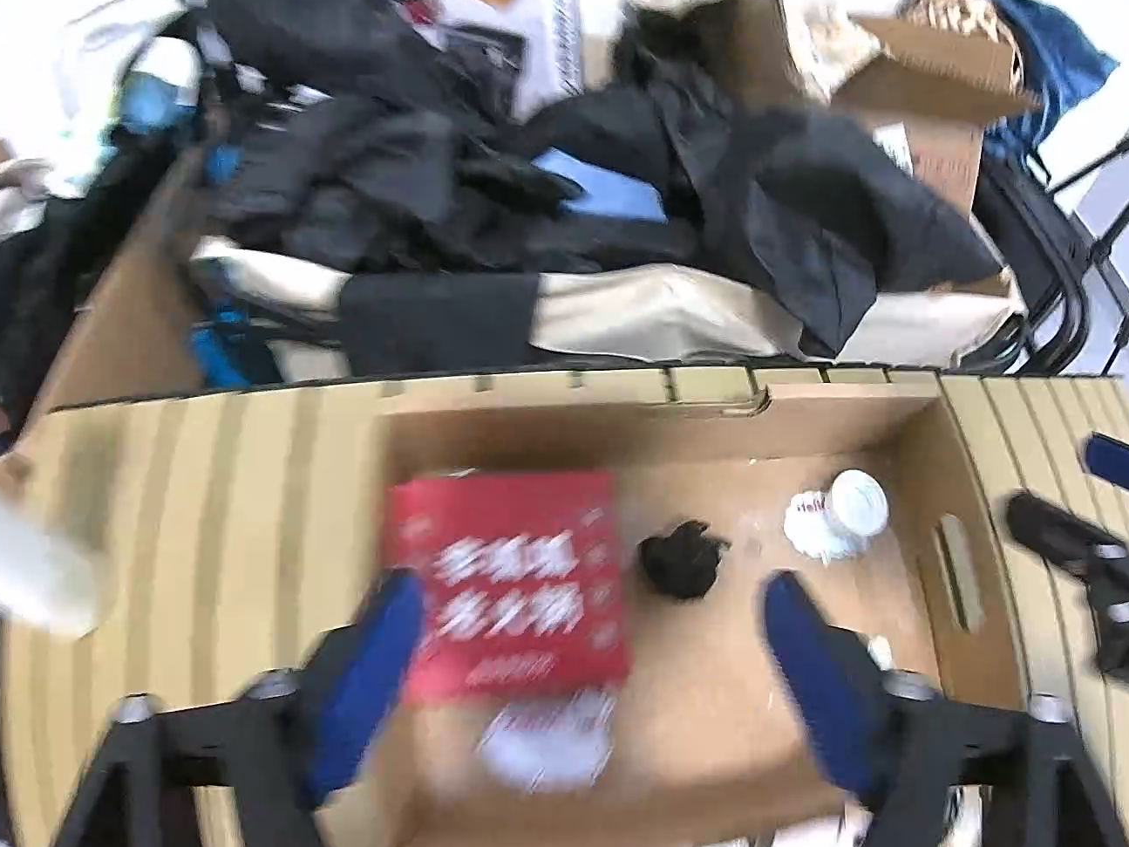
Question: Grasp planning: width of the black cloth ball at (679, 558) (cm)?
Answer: About 4.6 centimetres across.

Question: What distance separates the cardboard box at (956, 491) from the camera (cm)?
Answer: 25.8 centimetres, roughly.

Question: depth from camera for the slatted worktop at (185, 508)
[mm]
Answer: 270 millimetres from the camera.

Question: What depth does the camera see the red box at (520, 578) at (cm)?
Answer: Around 23.9 centimetres.

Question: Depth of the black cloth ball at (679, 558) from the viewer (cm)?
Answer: Close to 25.6 centimetres.

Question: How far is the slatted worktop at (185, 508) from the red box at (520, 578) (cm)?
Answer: Somewhere around 23.1 centimetres.

